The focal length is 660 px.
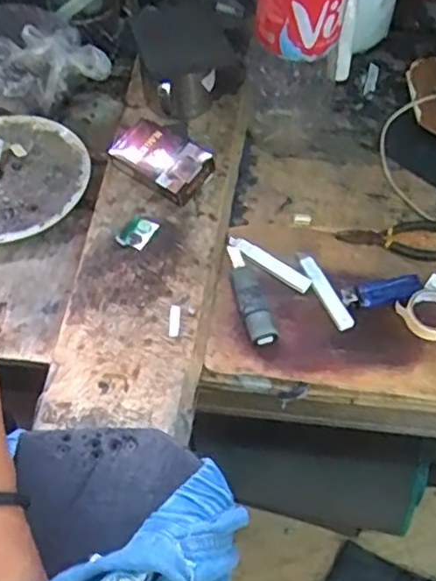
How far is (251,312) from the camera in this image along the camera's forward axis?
593 mm

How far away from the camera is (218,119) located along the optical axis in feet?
2.364

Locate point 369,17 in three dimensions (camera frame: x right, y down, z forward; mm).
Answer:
(171, -307, 757)

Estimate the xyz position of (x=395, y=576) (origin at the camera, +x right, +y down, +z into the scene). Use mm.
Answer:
(337, 544, 1204)

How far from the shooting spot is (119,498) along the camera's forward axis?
0.482 meters

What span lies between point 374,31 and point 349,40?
0.057m

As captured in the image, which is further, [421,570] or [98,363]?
[421,570]

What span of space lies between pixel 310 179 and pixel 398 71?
194 millimetres

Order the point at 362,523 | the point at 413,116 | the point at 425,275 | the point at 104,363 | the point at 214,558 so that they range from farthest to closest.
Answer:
the point at 362,523 > the point at 413,116 > the point at 425,275 > the point at 104,363 > the point at 214,558

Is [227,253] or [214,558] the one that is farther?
[227,253]

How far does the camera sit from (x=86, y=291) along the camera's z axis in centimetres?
60.6

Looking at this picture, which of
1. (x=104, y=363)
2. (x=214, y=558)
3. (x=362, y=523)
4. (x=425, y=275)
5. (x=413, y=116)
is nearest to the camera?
(x=214, y=558)

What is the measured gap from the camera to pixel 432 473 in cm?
127.2

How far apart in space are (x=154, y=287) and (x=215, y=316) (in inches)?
2.46

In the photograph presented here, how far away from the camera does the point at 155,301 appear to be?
0.598 metres

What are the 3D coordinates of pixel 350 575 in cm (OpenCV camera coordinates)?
(25.1, 54.0, 120.2)

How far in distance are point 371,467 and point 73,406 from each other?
2.679 ft

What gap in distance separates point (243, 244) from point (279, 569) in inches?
31.76

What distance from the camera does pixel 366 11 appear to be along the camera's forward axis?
75.0 centimetres

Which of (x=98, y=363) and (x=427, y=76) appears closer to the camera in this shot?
(x=98, y=363)

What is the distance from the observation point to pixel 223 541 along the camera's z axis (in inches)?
16.90

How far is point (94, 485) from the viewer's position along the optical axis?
1.600ft

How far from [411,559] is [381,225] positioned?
833 millimetres
